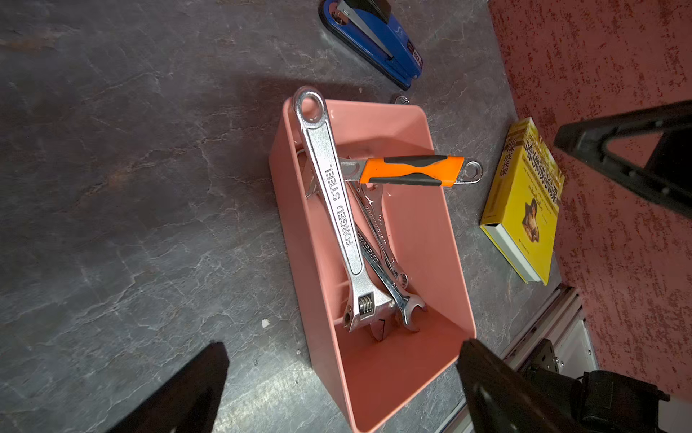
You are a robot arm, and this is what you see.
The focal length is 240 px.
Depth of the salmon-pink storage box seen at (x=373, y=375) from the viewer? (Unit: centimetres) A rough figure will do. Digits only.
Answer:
22
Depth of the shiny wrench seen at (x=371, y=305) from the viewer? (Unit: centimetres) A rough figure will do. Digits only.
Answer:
26
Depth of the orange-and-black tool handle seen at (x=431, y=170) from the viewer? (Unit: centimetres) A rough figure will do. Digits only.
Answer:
24
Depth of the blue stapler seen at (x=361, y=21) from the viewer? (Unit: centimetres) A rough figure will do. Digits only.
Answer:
30
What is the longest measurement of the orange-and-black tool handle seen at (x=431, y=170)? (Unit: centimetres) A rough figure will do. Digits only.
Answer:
9
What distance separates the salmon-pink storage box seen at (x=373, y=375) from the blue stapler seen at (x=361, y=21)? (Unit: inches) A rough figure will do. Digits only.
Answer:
15
